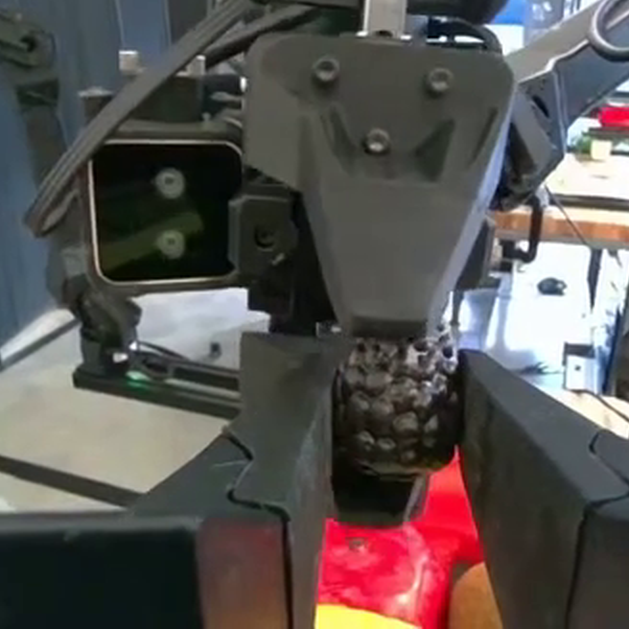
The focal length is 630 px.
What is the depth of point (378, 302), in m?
0.089
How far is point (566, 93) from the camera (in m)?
0.309
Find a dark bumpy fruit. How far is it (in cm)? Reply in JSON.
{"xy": [394, 392], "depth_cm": 9.0}
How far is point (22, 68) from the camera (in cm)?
57.3
